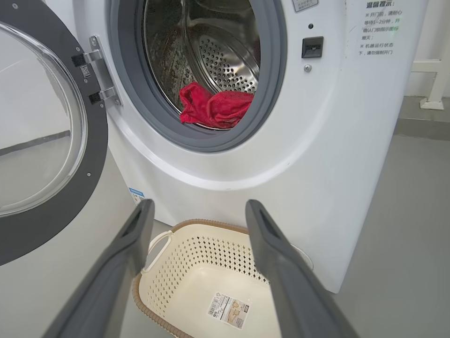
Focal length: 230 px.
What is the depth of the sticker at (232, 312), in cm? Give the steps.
Physical size ≈ 7.5 cm
Edge pixels: (211, 303), (245, 317)
Size in the image = sqrt((245 - 211)^2 + (317 - 303)^2) = 37 px
Depth = focal length * physical size / size in the image = 230 * 7.5 / 37 = 46.6 cm
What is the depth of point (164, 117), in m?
0.515
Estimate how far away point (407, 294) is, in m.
0.437
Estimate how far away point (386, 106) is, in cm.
23.9
